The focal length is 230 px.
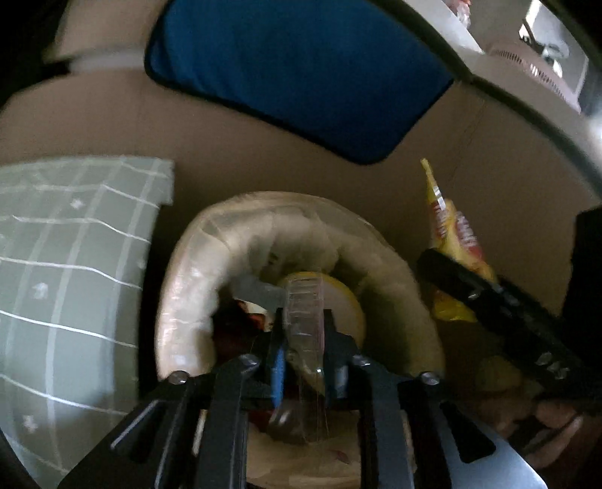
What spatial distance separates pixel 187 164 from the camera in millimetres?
255

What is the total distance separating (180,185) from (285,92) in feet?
0.598

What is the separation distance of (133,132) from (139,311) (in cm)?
20.9

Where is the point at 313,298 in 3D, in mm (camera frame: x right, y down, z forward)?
(6, 22, 112)

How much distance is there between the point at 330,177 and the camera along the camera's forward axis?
0.343m

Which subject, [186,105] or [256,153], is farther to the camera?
[256,153]

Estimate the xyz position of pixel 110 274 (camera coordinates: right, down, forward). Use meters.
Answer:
(-0.145, 0.016, 0.130)

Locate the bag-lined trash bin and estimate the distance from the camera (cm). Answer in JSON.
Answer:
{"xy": [188, 286], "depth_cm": 12.2}

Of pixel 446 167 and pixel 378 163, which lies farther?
pixel 378 163

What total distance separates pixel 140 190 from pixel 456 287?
0.917ft

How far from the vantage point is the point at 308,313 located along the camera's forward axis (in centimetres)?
10.5

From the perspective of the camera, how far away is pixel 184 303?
0.113 metres

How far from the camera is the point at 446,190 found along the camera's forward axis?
0.965ft

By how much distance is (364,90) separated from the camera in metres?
0.229

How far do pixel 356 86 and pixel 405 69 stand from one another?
7.9 cm

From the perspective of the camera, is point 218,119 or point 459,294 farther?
point 218,119

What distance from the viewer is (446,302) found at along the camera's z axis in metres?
0.109

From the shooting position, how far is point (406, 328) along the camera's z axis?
0.204 meters

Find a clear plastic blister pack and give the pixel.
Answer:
(305, 320)
